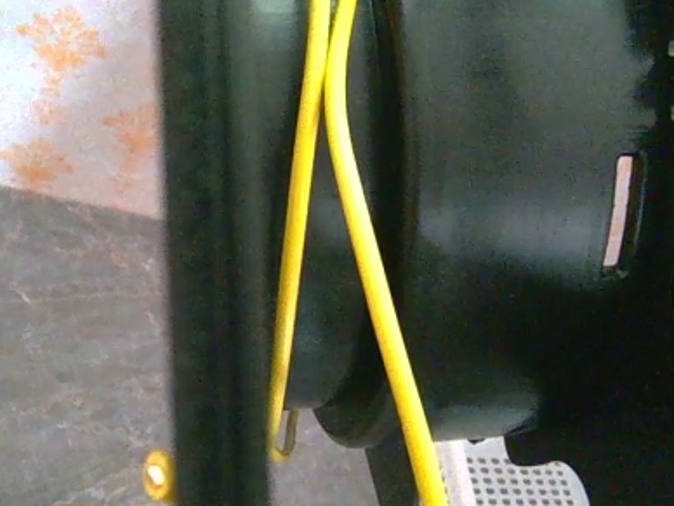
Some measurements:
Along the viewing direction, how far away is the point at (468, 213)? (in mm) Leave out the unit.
96
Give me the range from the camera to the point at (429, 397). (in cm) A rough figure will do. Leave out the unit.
11
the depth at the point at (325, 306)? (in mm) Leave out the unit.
101
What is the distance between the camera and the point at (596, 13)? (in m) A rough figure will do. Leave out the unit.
0.10
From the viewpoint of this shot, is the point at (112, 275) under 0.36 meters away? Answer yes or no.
no
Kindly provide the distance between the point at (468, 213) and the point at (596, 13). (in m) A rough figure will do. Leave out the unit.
0.03
